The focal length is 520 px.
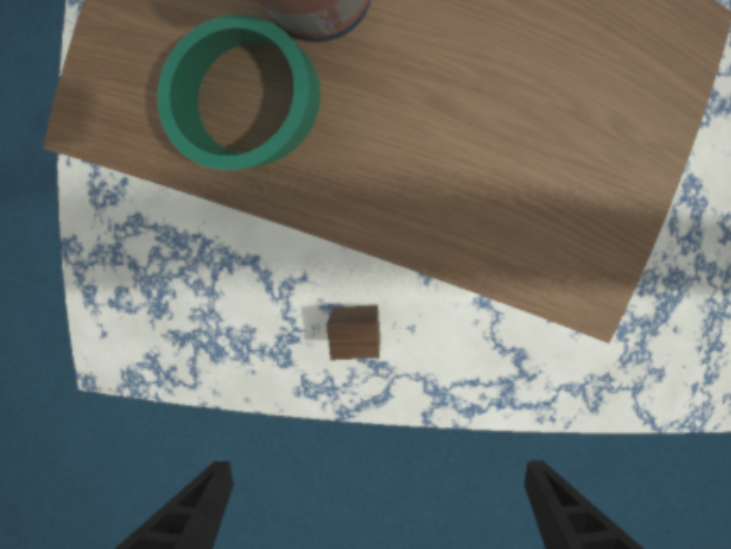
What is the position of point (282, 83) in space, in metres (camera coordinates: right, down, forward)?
(-0.055, -0.126, 0.324)

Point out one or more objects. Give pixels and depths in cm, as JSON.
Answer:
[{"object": "block", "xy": [353, 333], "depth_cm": 32.5}]

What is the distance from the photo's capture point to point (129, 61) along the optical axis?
324mm

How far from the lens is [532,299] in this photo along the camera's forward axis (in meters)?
0.35

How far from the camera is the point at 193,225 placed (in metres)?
0.35

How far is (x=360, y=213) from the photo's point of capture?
0.34 m

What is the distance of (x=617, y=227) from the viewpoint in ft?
1.10

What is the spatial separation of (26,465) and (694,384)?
1.84 m

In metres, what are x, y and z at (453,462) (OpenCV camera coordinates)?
(0.232, 0.494, 1.298)

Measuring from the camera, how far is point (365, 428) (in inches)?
50.58

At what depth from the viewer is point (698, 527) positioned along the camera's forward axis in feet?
4.37

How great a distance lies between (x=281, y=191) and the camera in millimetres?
342
